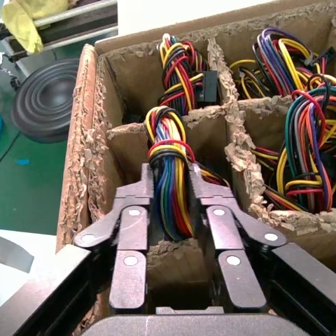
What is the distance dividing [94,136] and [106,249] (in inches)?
4.79

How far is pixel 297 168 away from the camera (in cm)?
19.2

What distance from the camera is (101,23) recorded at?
1311 mm

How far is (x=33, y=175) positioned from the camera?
1523 mm

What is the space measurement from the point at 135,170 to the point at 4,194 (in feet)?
4.93

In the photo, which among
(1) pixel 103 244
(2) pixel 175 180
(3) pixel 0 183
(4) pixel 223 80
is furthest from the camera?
(3) pixel 0 183

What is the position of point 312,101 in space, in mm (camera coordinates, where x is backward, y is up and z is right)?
(-185, 39, 85)

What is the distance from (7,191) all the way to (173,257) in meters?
1.59

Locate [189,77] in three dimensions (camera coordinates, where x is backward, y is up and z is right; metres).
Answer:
(-0.221, 0.065, 0.015)

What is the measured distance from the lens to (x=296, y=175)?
0.19 meters

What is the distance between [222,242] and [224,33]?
205 millimetres

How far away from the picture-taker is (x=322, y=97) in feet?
0.63

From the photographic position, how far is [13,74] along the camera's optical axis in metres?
1.95

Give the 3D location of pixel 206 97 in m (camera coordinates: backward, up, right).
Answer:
(-0.224, 0.052, 0.027)

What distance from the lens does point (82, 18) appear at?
1.29 metres

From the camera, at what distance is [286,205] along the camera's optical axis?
0.18 m

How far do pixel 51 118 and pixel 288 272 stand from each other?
872mm

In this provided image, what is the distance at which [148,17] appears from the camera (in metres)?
0.68

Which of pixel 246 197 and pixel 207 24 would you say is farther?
pixel 207 24

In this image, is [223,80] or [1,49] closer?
[223,80]

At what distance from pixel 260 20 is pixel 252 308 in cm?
23.7

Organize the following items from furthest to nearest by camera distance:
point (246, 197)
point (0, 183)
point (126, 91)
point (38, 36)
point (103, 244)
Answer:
point (0, 183), point (38, 36), point (126, 91), point (246, 197), point (103, 244)

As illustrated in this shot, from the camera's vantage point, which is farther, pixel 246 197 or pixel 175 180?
pixel 246 197
